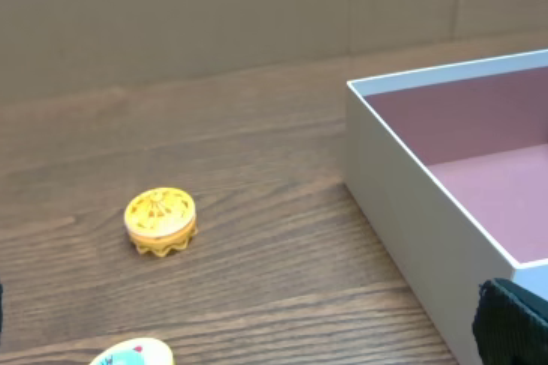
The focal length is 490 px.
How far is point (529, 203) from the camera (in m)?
0.358
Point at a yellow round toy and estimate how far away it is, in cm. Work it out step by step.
Location: (161, 212)
Edge pixels: (125, 222), (195, 222)
Apparent span = 195 - 125 = 70 px
Actual span ~ 4.9 cm
Distance from the camera = focal length * actual span / apparent span = 490 * 4.9 / 70 = 34.3 cm
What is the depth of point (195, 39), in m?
0.588
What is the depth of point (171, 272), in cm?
33.0
